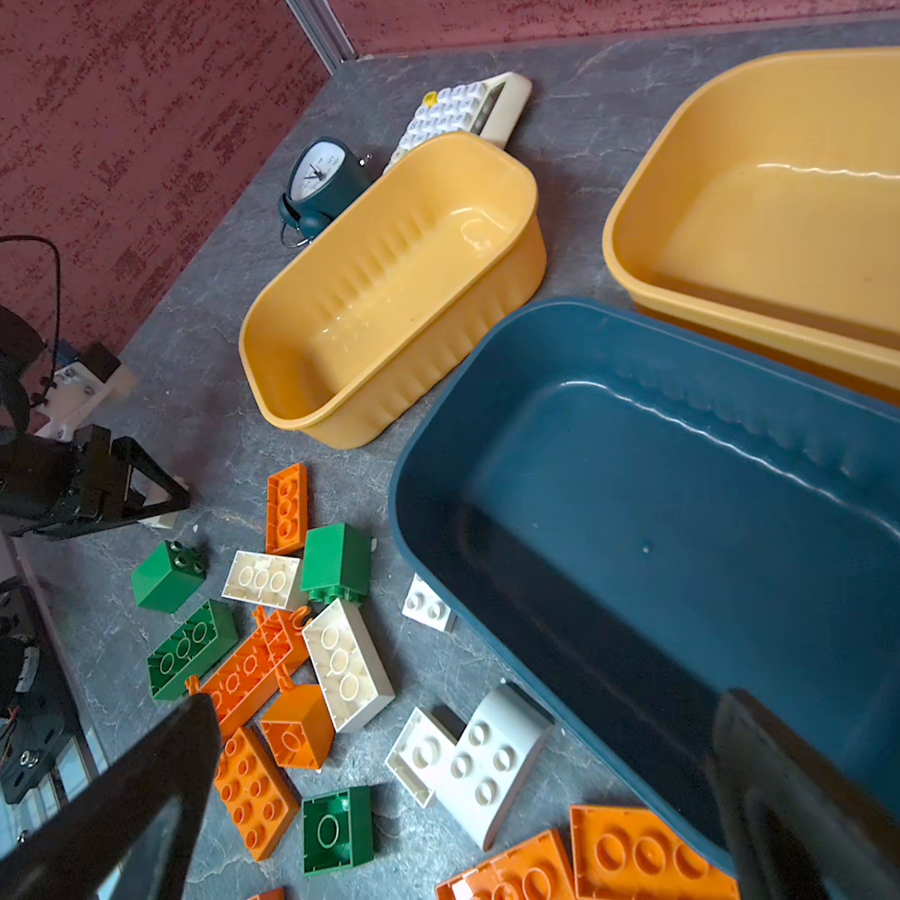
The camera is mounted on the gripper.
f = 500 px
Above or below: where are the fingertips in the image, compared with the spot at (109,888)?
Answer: Above
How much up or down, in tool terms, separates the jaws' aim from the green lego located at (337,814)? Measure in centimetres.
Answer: Down: 19.9 centimeters
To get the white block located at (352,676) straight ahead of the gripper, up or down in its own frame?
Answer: Down
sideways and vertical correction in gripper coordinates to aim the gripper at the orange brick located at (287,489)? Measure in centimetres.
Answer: Left: 13.6 centimeters; down: 12.2 centimeters
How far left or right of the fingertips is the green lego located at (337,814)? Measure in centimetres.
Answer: Left: 6.5 centimeters
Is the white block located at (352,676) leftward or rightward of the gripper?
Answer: Left
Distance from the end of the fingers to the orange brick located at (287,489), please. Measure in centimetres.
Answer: Roughly 33.3 centimeters
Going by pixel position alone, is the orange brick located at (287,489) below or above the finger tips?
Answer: Above
